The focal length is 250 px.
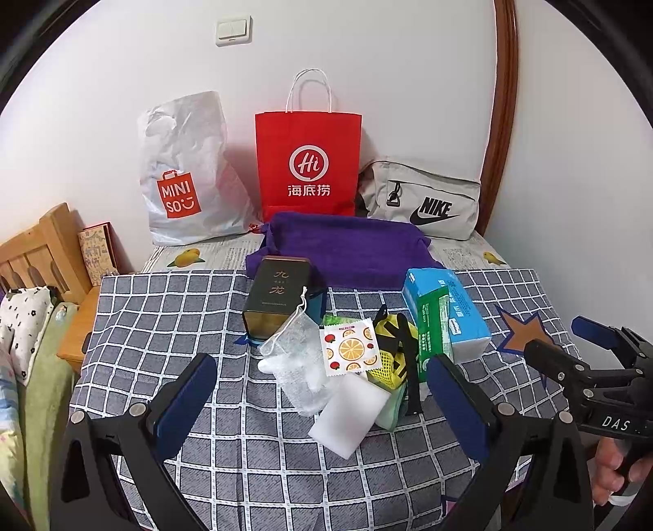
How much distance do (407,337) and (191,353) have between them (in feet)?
0.98

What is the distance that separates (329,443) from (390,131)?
2.347 feet

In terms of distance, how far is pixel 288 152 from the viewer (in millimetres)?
489

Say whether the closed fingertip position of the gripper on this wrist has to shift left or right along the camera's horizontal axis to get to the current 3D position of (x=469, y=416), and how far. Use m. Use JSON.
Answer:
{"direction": "right", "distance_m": 0.050}

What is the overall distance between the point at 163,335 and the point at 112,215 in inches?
23.62

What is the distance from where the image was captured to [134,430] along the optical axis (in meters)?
0.05

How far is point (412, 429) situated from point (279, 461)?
0.16 m

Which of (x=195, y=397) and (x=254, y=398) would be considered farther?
(x=254, y=398)

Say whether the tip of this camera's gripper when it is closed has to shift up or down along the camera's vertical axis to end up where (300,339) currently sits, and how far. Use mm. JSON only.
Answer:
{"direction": "down", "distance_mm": 30}

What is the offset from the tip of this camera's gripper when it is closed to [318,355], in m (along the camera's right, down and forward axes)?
(-0.005, 0.048, 0.151)

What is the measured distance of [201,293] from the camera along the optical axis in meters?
0.39

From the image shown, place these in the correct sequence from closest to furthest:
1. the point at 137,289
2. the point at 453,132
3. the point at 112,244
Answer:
the point at 137,289, the point at 453,132, the point at 112,244

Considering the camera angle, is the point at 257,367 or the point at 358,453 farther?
the point at 257,367

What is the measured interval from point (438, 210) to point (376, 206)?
6.26 inches

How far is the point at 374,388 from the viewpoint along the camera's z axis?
8.90 inches

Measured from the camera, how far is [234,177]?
491mm

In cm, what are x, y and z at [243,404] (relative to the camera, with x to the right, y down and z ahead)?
(-9.0, 13.8, 25.2)

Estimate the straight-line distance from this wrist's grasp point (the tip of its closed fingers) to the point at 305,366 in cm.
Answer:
16.6

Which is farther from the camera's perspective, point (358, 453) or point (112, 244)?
point (112, 244)

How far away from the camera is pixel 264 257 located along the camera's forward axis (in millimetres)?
393

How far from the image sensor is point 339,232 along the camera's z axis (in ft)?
1.89

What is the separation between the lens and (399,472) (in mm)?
208

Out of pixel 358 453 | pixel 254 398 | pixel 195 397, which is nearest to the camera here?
pixel 195 397

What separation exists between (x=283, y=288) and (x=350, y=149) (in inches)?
14.17

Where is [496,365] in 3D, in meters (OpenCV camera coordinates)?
(0.264, 0.125, 0.301)

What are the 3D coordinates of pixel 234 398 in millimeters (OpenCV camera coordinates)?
(-105, 136, 263)

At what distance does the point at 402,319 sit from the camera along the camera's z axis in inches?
12.78
